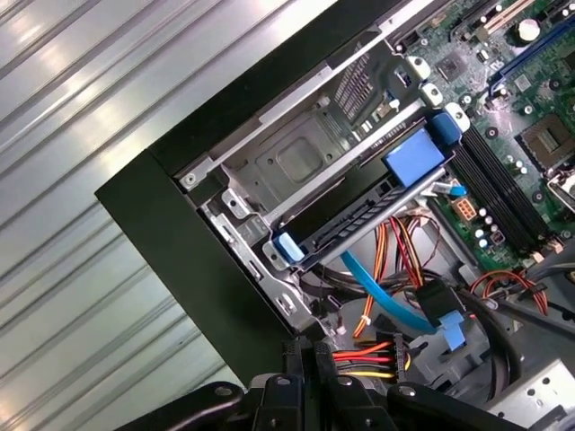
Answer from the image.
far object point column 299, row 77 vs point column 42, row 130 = point column 42, row 130
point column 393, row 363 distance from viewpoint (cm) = 17.5
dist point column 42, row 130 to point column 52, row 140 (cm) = 1.3
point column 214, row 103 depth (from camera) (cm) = 17.5
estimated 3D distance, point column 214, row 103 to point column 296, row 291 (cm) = 10.4
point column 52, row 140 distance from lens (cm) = 34.9
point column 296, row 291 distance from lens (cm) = 18.8
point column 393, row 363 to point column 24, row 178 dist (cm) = 37.7
